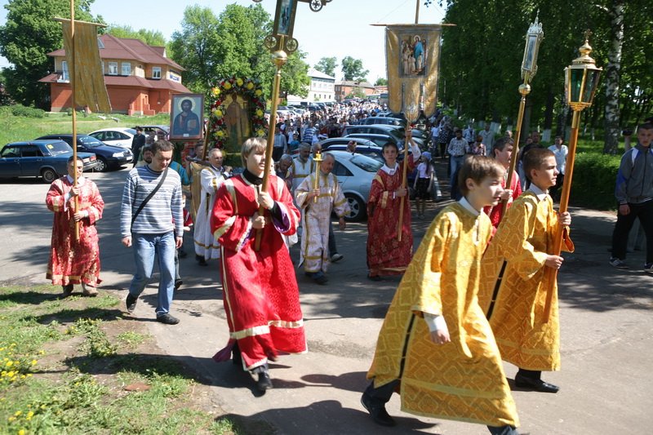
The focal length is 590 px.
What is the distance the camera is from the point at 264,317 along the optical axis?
4.66m

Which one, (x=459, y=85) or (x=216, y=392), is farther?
(x=459, y=85)

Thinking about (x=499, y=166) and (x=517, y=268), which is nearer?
(x=499, y=166)

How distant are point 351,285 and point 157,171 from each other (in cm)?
312

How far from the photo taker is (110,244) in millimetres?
10734

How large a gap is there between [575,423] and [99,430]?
3345 mm

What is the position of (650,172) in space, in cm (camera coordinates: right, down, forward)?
(461, -64, 834)

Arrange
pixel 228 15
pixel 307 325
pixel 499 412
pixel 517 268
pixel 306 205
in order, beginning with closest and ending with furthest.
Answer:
pixel 499 412
pixel 517 268
pixel 307 325
pixel 306 205
pixel 228 15

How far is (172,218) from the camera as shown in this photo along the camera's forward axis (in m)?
6.48

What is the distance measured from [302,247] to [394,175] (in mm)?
1645

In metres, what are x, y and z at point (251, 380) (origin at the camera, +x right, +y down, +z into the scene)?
(-0.63, 1.37, 4.91)

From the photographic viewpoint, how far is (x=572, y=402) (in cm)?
454

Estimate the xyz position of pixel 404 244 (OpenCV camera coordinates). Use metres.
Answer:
(1.08, 0.37, 8.15)

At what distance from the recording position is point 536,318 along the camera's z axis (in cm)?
451

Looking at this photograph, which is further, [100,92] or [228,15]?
[228,15]

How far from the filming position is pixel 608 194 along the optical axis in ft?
45.3

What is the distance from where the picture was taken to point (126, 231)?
598 centimetres

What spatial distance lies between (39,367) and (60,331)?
936 millimetres

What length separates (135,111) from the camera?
64.7 metres

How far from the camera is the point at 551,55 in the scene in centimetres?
1421

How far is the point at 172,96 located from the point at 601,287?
8.34 m

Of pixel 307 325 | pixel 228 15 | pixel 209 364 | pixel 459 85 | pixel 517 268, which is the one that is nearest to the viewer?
pixel 517 268

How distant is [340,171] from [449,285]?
980cm
